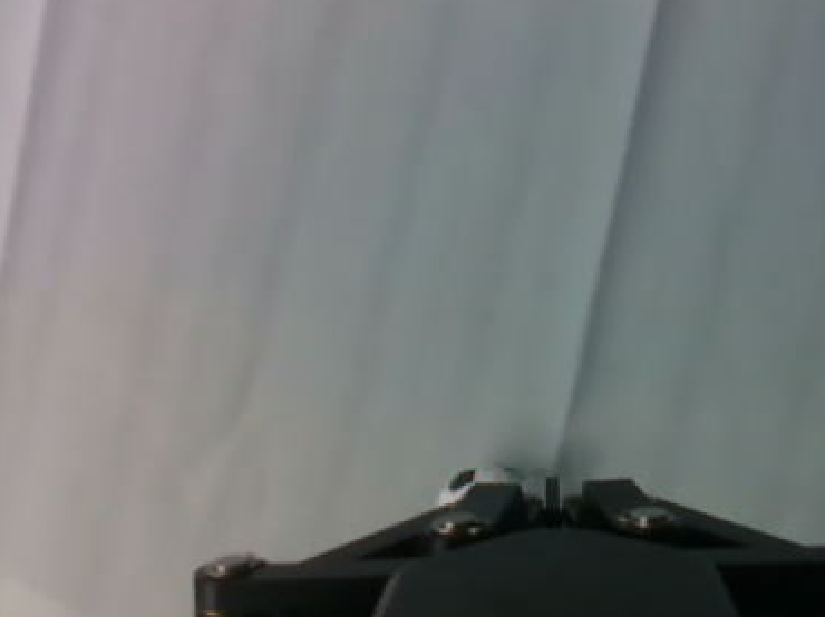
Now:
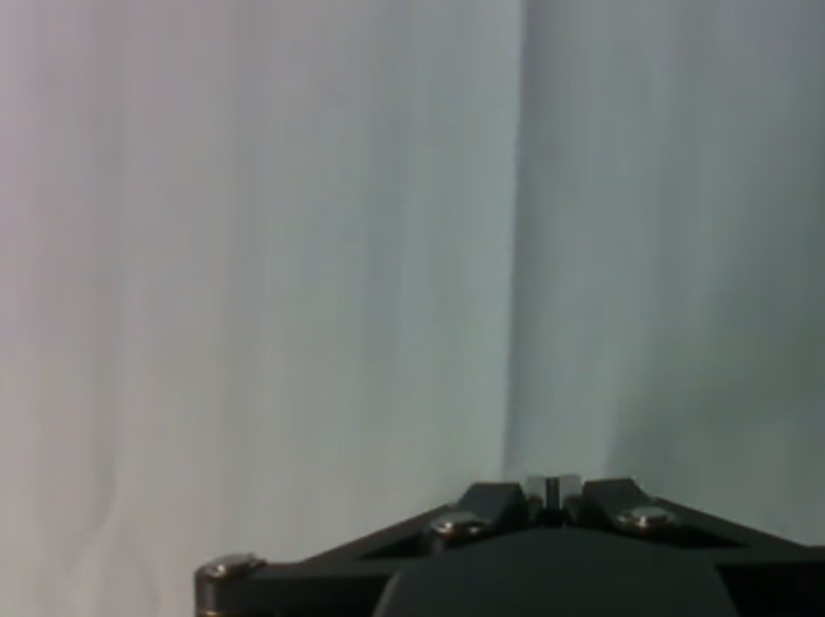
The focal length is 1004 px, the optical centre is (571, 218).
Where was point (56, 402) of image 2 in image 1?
[216, 310]
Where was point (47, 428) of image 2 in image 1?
[203, 330]
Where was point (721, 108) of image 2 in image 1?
[759, 163]
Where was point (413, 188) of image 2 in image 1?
[531, 186]
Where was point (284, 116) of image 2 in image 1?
[445, 120]
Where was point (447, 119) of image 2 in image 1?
[565, 141]
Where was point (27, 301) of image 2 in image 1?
[211, 228]
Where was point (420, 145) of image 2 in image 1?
[542, 157]
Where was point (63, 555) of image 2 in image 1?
[191, 435]
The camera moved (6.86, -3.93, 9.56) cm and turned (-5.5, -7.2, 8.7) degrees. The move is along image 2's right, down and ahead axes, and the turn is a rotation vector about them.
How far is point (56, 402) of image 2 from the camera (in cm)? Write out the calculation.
Match in image 1: (216, 310)
Lens distortion: small
With the camera's turn undone = (216, 310) rotated by (5.5, 7.2, -8.7) degrees = (364, 253)
Disparity in x = 364 - 56 = 308 px
Pixels from centre = 364 - 571 = -207 px
Depth = (focal length · move right - pixels from centre · move ahead) / disparity = (1004 · 6.86 - (-207) · 9.56) / 308 = (6887.44 - (-1978.92)) / 308 = 8866.36 / 308 = 28.8 cm
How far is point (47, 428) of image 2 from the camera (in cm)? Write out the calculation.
Match in image 1: (203, 330)
Lens distortion: small
With the camera's turn undone = (203, 330) rotated by (5.5, 7.2, -8.7) degrees = (355, 274)
Disparity in x = 355 - 47 = 308 px
Pixels from centre = 355 - 571 = -216 px
Depth = (focal length · move right - pixels from centre · move ahead) / disparity = (1004 · 6.86 - (-216) · 9.56) / 308 = (6887.44 - (-2064.96)) / 308 = 8952.4 / 308 = 29.1 cm
